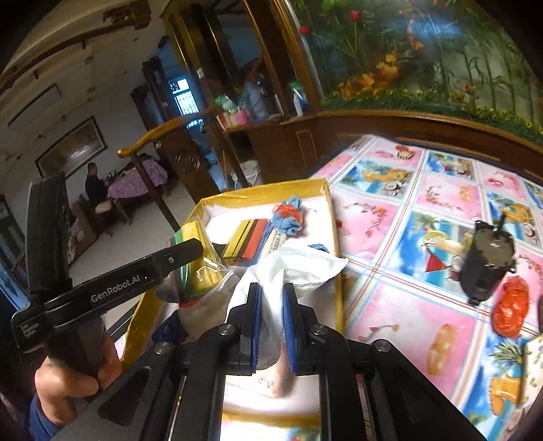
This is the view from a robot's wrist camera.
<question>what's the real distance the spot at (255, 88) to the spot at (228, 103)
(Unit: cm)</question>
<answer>45.2 centimeters</answer>
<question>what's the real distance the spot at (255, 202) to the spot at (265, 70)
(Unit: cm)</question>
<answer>176.5 centimeters</answer>
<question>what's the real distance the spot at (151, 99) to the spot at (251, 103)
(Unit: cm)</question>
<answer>333.7 centimeters</answer>
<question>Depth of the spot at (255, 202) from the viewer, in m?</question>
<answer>0.365 meters</answer>
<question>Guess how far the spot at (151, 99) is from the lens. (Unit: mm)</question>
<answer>3125 millimeters</answer>
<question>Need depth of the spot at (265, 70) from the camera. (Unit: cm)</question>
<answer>143.3 centimeters</answer>
